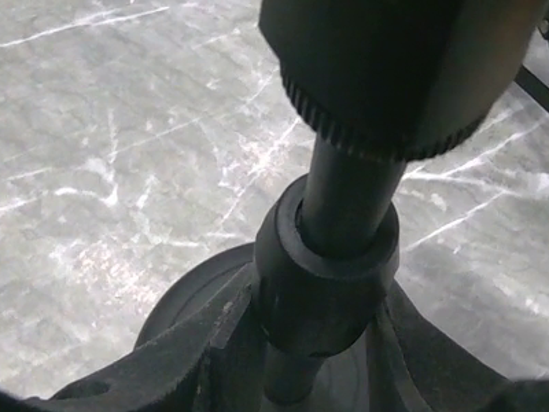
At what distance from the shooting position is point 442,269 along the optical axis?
24.8 cm

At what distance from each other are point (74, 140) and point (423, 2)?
23.3 cm

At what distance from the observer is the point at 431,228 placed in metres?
0.26

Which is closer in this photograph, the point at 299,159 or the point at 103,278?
the point at 103,278

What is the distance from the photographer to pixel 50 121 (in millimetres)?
263

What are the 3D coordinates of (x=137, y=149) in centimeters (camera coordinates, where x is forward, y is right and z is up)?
(26.1, -5.7, 2.4)

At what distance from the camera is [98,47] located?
0.28 meters

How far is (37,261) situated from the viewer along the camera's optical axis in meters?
0.24

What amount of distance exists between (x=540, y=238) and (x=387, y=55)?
0.23 meters

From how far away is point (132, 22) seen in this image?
28.7 centimetres

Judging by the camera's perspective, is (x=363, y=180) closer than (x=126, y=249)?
Yes

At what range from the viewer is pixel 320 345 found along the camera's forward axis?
0.12 m

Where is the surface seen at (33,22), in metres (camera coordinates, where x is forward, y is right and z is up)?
(0.283, -0.109, 0.084)

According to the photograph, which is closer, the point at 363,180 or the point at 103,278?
the point at 363,180

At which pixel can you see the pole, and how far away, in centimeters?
(328, 275), 9.4 centimeters

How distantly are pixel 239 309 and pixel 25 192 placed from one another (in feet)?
0.55

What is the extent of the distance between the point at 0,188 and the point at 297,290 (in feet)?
0.61

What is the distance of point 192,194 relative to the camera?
25.4 cm
